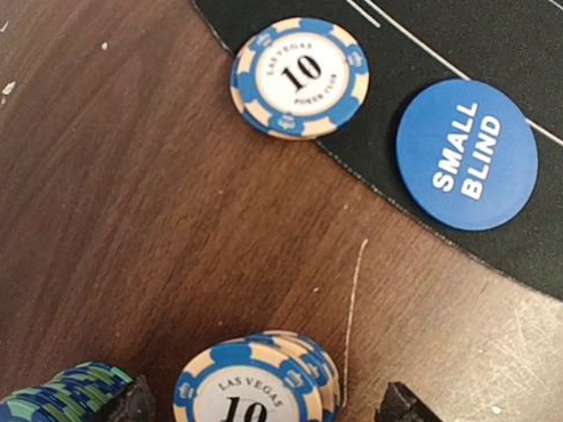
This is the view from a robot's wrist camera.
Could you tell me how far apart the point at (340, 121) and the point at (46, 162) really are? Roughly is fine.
around 4 in
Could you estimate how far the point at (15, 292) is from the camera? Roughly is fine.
around 5 in
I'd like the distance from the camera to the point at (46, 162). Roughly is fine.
around 5 in
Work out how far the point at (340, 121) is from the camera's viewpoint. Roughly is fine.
around 4 in
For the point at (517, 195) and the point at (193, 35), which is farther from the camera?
the point at (193, 35)
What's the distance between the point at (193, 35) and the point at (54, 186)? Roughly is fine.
around 3 in
